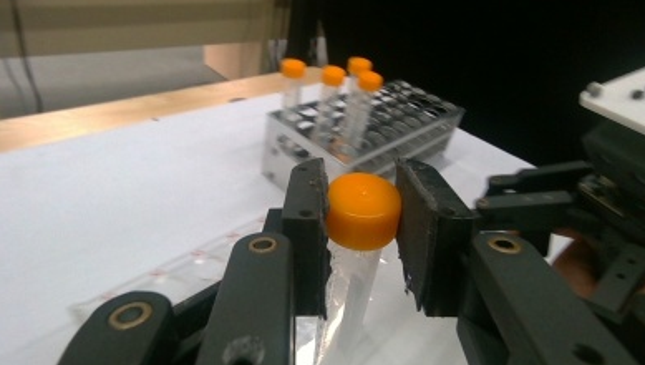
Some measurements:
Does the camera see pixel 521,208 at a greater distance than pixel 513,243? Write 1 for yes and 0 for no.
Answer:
1
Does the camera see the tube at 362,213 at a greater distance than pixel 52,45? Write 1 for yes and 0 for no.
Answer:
0
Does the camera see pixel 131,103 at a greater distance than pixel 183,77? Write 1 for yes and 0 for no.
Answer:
0
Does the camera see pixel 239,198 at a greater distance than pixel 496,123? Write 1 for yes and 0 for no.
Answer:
0
